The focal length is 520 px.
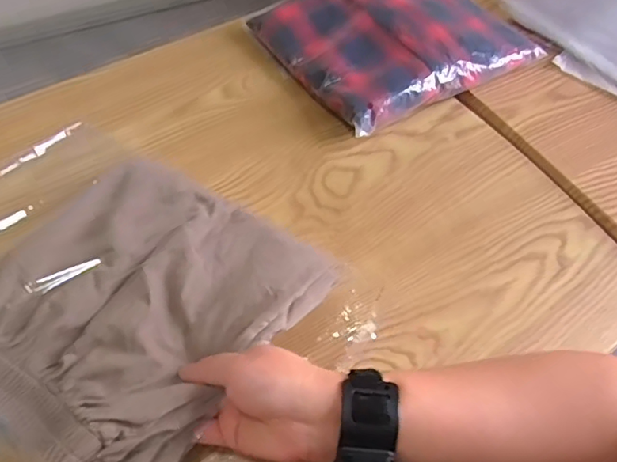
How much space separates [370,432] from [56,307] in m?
0.25

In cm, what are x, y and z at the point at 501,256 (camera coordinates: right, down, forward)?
(18.5, 2.5, 49.2)

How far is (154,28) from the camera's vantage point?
2541mm

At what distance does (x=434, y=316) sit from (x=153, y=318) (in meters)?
0.23

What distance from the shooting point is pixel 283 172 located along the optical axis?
1.818ft

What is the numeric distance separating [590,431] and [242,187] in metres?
0.38

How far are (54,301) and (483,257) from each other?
1.209ft

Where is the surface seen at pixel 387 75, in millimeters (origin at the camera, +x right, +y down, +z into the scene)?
(89, -173, 578)

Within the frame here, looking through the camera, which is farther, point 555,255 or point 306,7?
point 306,7

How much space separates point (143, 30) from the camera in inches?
99.23

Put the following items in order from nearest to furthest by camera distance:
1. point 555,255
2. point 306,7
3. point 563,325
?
point 563,325
point 555,255
point 306,7

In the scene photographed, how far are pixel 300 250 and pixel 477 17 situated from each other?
42.4cm

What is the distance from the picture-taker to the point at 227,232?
0.45 m

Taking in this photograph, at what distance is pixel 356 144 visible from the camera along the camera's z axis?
574 mm

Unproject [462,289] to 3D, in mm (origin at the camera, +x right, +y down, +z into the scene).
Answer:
(140, 53, 470)

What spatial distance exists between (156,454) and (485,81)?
0.52 meters

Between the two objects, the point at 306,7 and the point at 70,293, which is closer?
the point at 70,293

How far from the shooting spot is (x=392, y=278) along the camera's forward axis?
1.562 feet

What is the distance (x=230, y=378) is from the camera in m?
0.34

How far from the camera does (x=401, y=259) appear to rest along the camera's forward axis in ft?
1.60

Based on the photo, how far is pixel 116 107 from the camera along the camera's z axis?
622 millimetres

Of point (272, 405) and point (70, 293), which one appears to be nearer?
point (272, 405)

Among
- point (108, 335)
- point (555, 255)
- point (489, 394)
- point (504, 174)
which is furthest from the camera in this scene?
point (504, 174)
